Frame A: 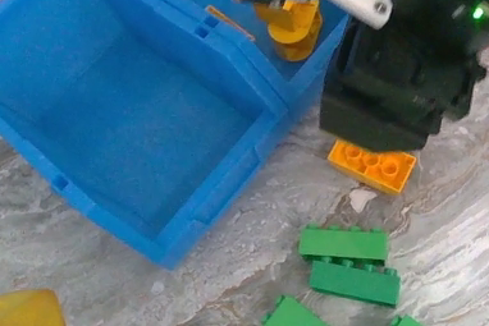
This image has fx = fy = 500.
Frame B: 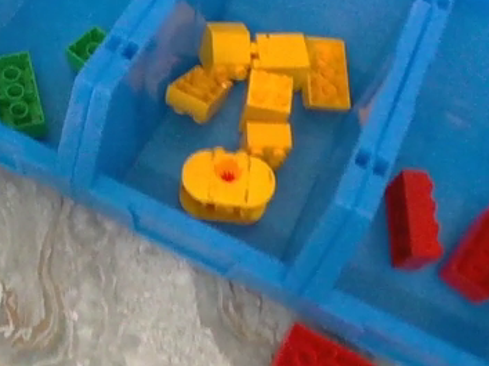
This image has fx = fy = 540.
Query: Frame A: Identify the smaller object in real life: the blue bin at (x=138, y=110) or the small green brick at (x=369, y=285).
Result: The small green brick.
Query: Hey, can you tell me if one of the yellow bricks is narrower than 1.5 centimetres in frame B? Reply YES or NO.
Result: NO.
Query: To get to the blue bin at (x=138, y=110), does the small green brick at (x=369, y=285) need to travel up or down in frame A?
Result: Up.
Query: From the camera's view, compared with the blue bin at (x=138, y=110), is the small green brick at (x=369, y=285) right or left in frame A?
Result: Right.
